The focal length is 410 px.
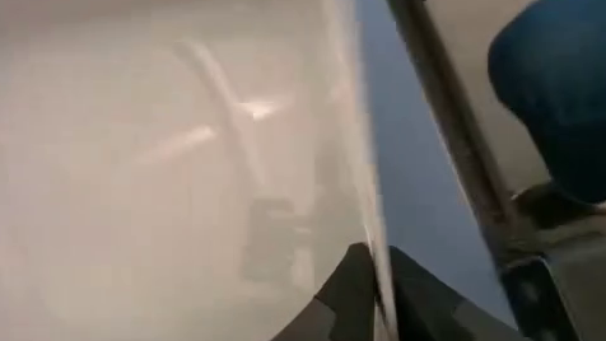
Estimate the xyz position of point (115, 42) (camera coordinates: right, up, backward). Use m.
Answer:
(-0.082, 0.056, -0.191)

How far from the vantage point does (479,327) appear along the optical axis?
0.059 metres

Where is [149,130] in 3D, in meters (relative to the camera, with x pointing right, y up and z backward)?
(-0.065, 0.017, -0.183)

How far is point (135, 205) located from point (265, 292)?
0.065 meters

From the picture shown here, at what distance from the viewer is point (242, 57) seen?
18.7 cm

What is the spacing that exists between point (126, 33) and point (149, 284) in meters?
0.110

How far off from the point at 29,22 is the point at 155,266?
0.119m

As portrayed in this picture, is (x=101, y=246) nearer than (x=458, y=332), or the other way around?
(x=458, y=332)

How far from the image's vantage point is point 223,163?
179mm

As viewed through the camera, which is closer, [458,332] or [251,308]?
[458,332]

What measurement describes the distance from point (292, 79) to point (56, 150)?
10.4 cm

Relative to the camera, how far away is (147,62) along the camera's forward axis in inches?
7.48

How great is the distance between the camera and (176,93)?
187mm

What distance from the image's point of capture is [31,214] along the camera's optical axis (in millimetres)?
179

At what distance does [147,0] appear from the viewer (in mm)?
193

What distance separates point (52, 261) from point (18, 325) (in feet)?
0.093

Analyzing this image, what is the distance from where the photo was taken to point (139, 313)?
0.553 ft

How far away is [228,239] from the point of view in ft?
0.559

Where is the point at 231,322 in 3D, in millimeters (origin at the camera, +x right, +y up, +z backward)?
(-28, -60, -162)

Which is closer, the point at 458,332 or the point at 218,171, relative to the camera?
the point at 458,332

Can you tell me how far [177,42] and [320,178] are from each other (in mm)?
89
